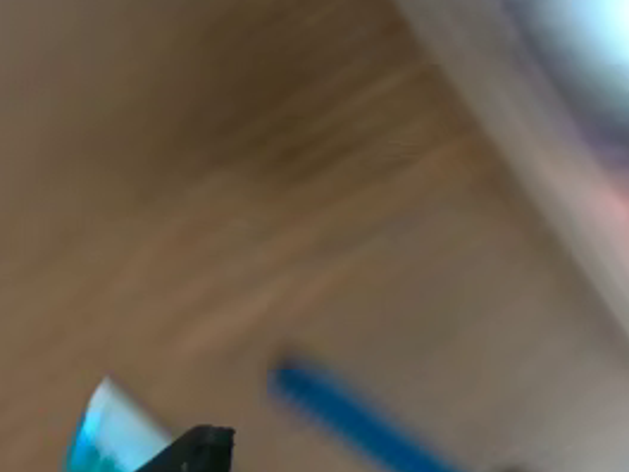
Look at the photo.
Seen from the camera, the spot at (115,292) lies at a depth of 31.7 cm.
Seen from the camera, the spot at (351,17) lies at a depth of 30.4 cm.
Seen from the camera, the spot at (546,172) lies at a depth of 28.0 cm.
Seen from the camera, the spot at (434,213) lies at a depth of 28.9 cm.
Seen from the camera, the spot at (194,51) lies at a depth of 31.9 cm.
Seen from the camera, the spot at (284,306) lies at a depth of 30.0 cm.
